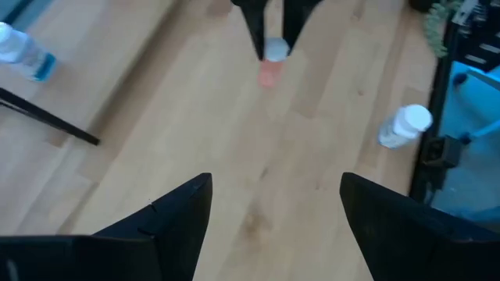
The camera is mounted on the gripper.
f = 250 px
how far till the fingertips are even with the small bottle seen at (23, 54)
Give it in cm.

28.6 centimetres

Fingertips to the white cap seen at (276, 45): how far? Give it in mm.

193 millimetres

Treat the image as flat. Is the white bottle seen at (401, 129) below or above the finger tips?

Above

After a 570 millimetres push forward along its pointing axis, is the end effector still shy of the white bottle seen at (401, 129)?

No

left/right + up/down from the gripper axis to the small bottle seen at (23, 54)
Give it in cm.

Left by 34.1 centimetres, then up by 5.3 centimetres

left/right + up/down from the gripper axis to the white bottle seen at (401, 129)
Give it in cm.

Right by 22.1 centimetres, then down by 5.7 centimetres

